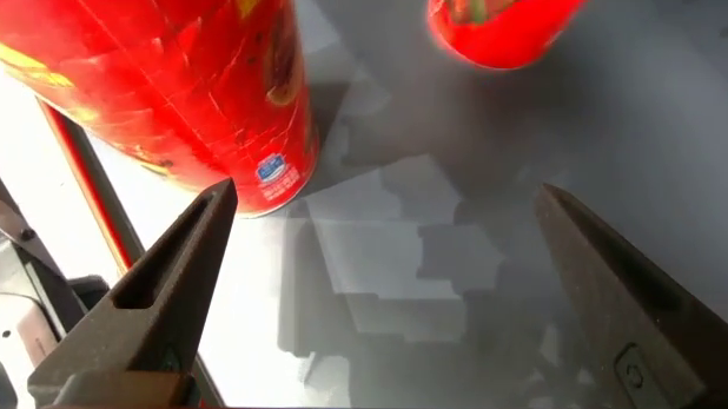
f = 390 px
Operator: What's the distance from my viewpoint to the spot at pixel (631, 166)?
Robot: 19.2 centimetres
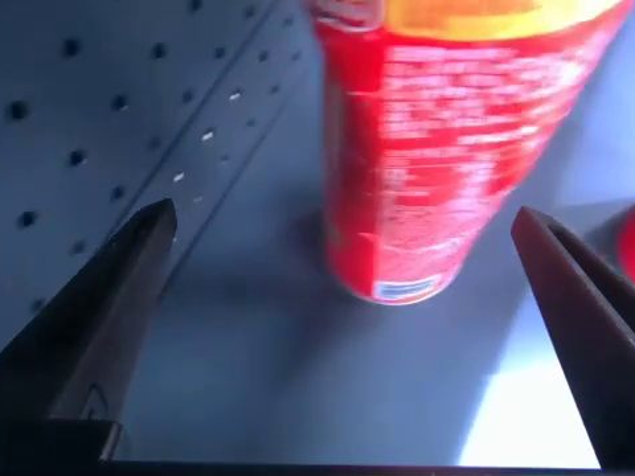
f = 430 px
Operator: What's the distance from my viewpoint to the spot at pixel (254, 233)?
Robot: 22.1 centimetres
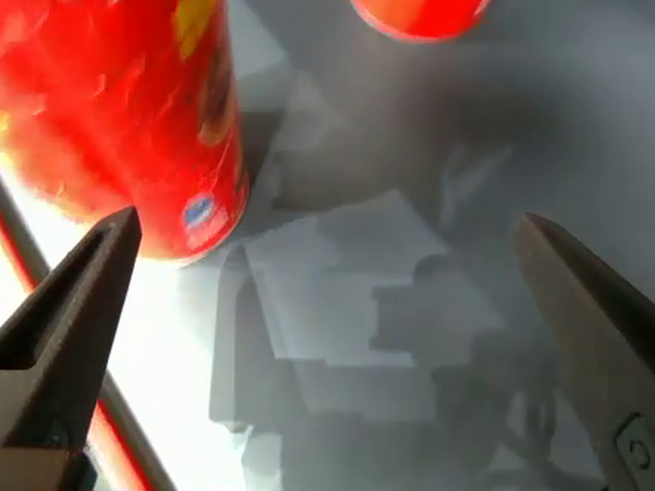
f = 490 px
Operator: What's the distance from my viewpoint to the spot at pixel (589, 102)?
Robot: 23.2 centimetres
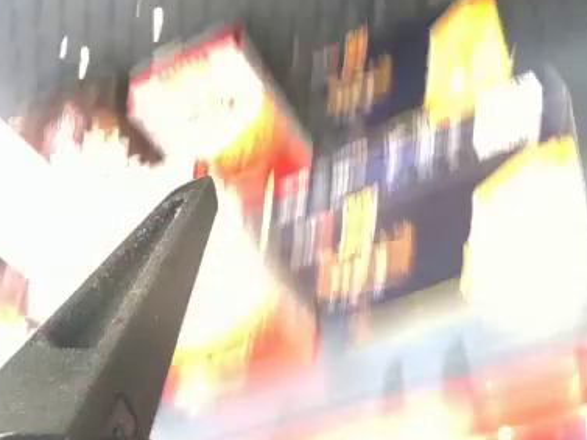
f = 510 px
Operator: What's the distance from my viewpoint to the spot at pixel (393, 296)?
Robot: 29.7 centimetres
